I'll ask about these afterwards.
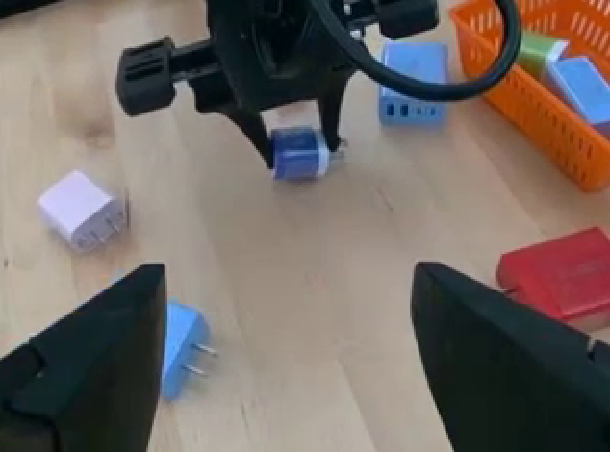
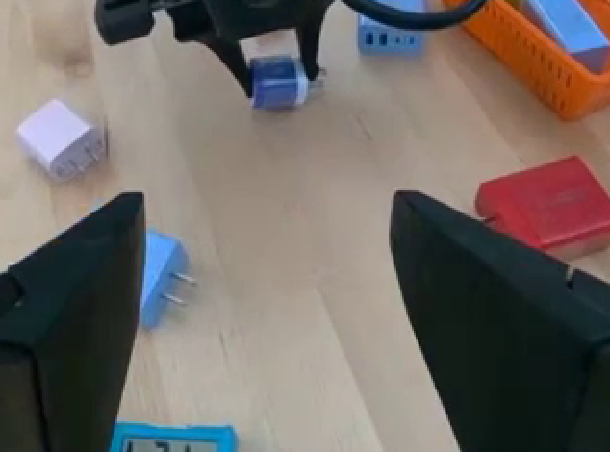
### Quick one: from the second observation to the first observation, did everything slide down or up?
down

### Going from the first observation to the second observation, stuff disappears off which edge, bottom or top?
top

